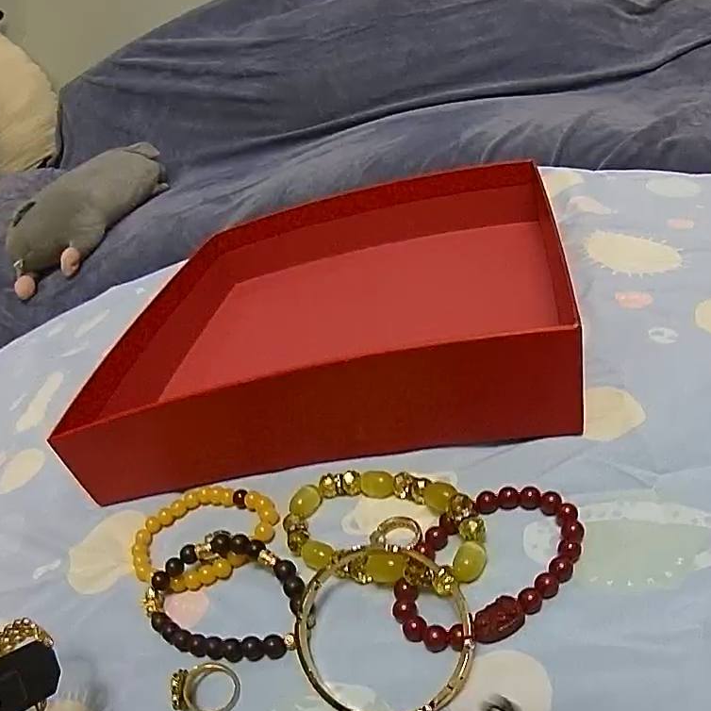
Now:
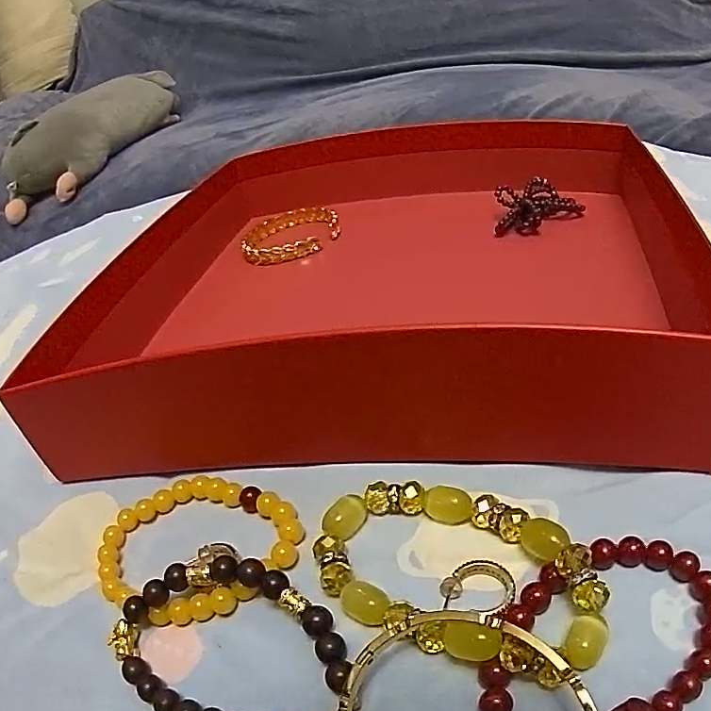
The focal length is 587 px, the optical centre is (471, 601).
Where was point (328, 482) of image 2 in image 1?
[296, 479]
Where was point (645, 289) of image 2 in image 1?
[544, 297]
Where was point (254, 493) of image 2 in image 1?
[242, 494]
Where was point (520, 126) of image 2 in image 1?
[455, 175]
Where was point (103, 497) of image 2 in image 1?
[132, 512]
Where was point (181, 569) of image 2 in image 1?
[191, 548]
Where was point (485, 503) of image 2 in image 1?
[400, 477]
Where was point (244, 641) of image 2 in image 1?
[237, 593]
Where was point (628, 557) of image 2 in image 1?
[507, 502]
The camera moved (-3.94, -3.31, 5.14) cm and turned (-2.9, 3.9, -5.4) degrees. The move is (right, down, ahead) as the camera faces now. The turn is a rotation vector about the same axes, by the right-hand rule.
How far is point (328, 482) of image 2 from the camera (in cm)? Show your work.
Same point in image 1: (296, 479)
Lens distortion: too large to triangulate
Depth ≈ 17.3 cm
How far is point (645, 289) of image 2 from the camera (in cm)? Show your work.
Same point in image 1: (544, 297)
Lens distortion: too large to triangulate
Depth ≈ 22.0 cm
